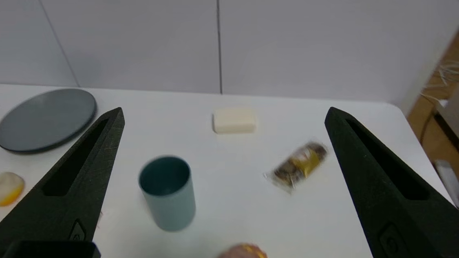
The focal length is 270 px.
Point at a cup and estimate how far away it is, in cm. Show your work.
Position in the image: (165, 175)
Edge pixels: (161, 157), (173, 231)
Size in the image = √((173 - 161)² + (231 - 157)²) = 75 px
Physical size ≈ 11.8 cm
Depth = focal length × physical size / size in the image = 270 × 11.8 / 75 = 42.5 cm
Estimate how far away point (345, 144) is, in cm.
10.8
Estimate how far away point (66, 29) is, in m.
0.650
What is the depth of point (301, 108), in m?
0.633
